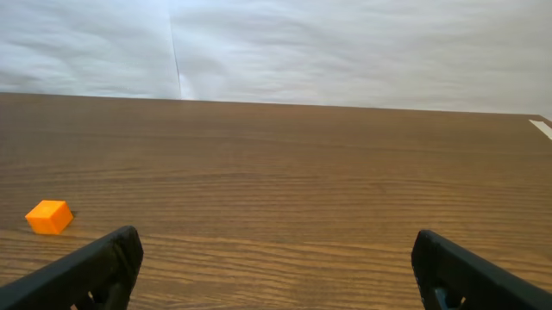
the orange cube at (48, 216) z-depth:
11.7 inches
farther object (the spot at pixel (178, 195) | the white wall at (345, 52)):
the white wall at (345, 52)
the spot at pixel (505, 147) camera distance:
19.5 inches
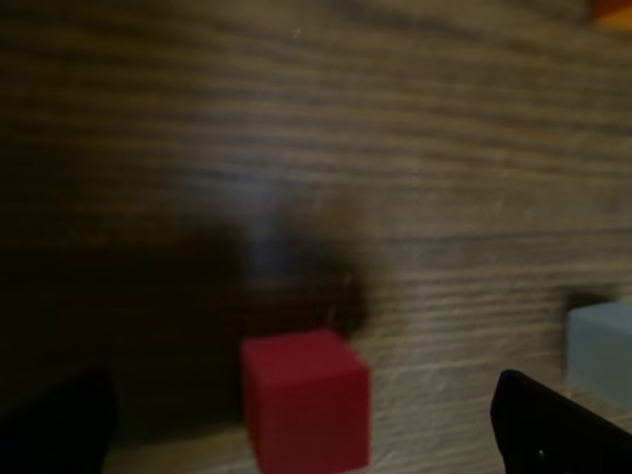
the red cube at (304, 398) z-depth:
3.6 inches
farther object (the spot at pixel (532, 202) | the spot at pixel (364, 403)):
the spot at pixel (532, 202)
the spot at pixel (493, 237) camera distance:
5.4 inches
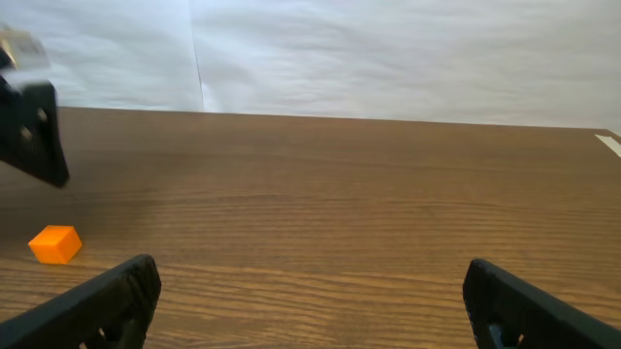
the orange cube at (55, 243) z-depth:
11.8 inches
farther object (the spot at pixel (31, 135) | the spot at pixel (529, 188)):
the spot at pixel (529, 188)
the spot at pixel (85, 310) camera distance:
2.7 inches
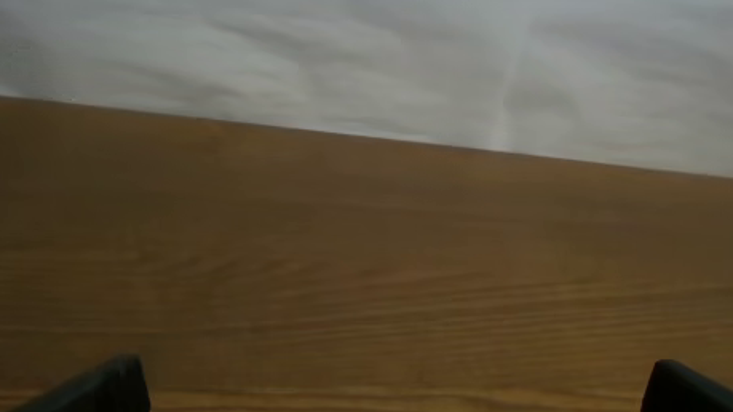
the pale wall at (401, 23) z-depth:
22.9 inches
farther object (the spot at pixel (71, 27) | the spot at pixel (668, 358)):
the spot at pixel (71, 27)
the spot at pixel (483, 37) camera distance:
23.5 inches
